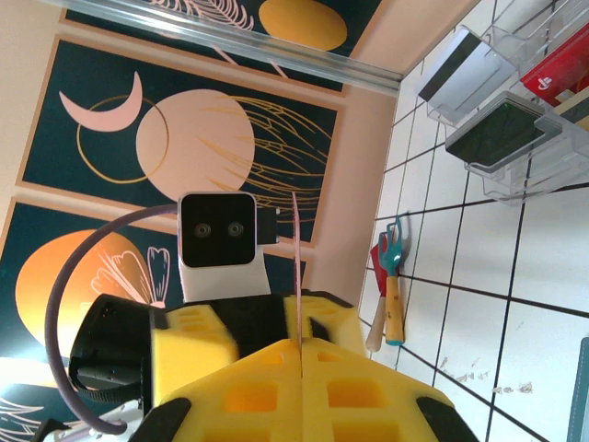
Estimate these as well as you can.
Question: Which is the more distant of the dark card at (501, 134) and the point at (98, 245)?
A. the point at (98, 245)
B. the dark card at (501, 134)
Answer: A.

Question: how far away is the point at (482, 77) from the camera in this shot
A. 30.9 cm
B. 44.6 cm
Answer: A.

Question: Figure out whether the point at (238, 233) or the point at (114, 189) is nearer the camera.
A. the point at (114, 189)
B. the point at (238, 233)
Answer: B.

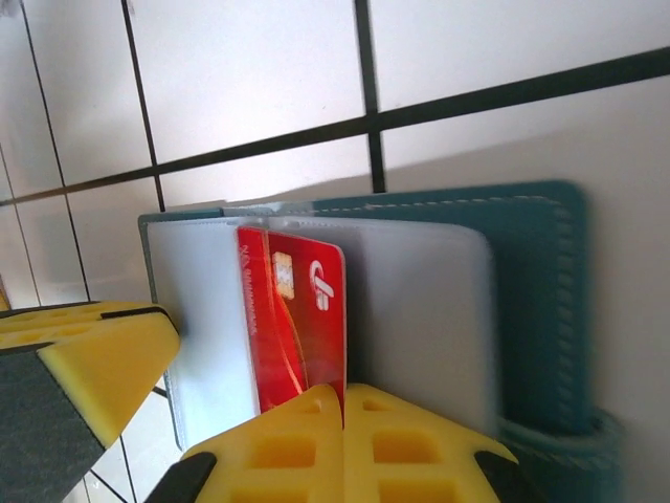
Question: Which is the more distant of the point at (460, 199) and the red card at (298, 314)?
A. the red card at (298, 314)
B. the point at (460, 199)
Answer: A.

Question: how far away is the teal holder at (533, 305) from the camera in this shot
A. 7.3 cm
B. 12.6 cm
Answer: A.

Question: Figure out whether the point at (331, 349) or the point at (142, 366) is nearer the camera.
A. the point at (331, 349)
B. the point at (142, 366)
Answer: A.

